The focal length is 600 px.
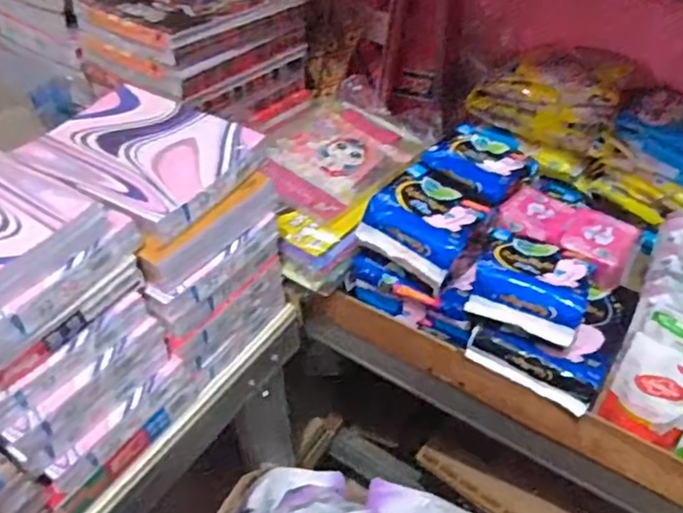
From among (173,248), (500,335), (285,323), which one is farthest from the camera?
(285,323)

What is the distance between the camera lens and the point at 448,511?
22.97 inches

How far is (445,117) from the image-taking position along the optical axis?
1.03 m

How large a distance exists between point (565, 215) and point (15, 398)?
60.8 cm

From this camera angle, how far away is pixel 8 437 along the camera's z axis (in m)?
0.52

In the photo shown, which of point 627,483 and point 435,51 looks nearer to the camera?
point 627,483

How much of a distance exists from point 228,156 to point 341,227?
215mm

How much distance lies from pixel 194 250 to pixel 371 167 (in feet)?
1.14

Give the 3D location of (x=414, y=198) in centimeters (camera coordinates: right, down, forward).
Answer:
(8.8, -6.7, 71.0)

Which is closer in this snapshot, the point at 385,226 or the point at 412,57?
the point at 385,226

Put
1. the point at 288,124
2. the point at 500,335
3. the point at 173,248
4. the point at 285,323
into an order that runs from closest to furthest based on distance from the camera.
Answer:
the point at 173,248
the point at 500,335
the point at 285,323
the point at 288,124

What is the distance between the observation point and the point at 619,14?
840 mm

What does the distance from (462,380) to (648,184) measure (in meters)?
0.37

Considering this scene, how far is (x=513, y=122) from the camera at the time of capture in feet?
2.83

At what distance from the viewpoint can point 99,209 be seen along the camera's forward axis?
0.55 m

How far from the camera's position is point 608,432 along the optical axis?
2.030 feet

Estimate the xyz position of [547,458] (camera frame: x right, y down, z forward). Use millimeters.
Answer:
(251, 246, 698)

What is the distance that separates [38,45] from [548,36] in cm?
73.7

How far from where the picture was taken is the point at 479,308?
0.64 m

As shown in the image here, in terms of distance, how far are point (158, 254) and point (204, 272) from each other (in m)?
0.05

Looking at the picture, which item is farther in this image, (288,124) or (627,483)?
(288,124)

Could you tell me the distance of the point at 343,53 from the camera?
0.96m

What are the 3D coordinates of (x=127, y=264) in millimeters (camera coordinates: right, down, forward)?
(-193, 8, 567)
